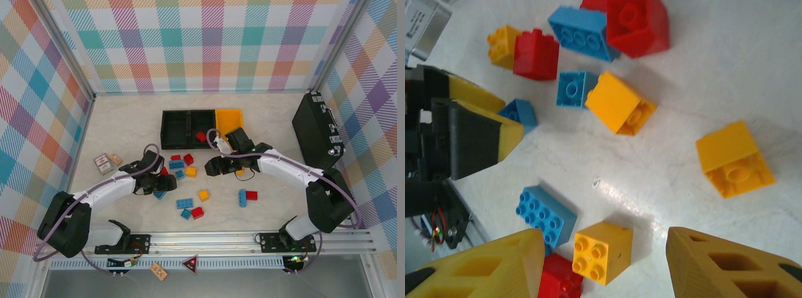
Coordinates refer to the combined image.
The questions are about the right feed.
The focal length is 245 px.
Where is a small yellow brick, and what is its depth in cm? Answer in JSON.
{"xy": [602, 252], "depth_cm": 17.7}
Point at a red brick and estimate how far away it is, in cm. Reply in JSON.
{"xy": [536, 55], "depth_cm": 23.3}
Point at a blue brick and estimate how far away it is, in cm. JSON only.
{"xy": [580, 32], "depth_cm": 20.2}
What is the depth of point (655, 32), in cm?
15.8
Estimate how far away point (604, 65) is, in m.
0.221
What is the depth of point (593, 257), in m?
0.177
